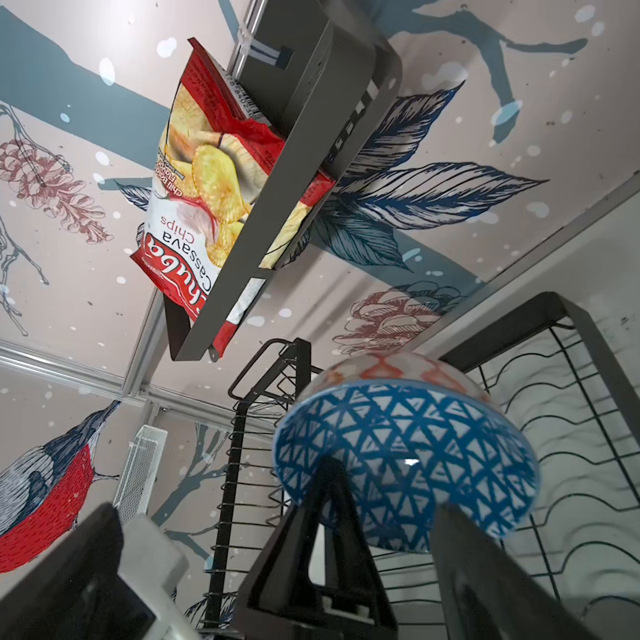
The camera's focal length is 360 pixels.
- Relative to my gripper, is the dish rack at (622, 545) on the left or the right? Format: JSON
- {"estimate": "right"}
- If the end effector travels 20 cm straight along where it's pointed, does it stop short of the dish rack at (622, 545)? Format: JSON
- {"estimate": false}
